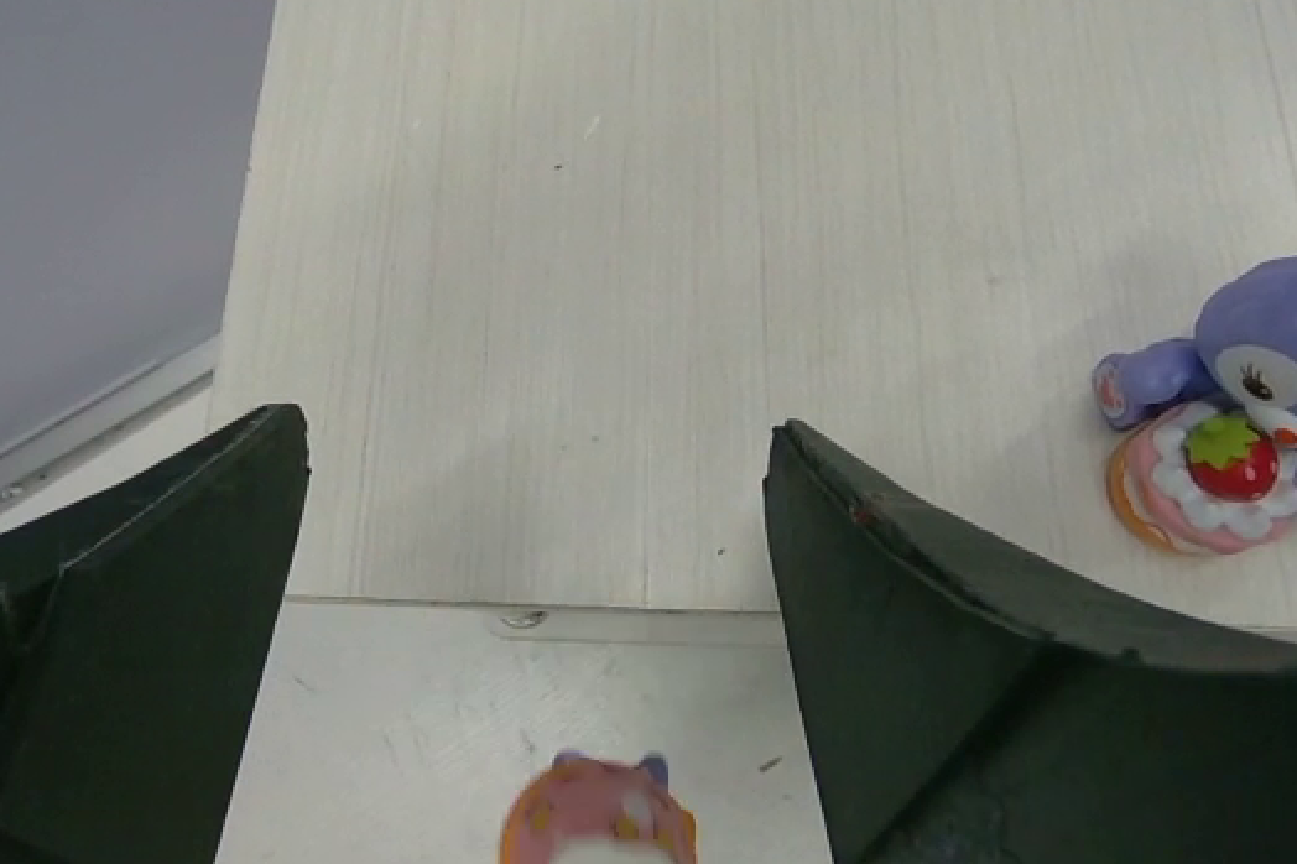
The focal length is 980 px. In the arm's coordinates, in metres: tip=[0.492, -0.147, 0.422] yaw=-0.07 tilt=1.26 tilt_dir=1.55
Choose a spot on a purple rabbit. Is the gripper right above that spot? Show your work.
Purple rabbit: at (1275, 345)
Spot straight below the gripper: (583, 508)
Offset right in the picture ≈ 0.113 m
Offset up in the picture ≈ 0.014 m
Picture right, in the arm's axes = (cos(yaw), sin(yaw)) = (cos(-0.07), sin(-0.07)) = (0.998, -0.070)
Picture up, in the arm's axes = (-sin(yaw), cos(yaw)) = (0.070, 0.998)
Move = offset right · picture right + offset up · picture up = 0.113 · (0.998, -0.070) + 0.014 · (0.070, 0.998) = (0.114, 0.006) m
New position = tip + move = (0.492, -0.147) + (0.114, 0.006) = (0.606, -0.141) m
Distance to move = √(0.114² + 0.006²) = 0.114 m
Lined up (within 0.02 m)? 0.114 ≥ 0.02, so no
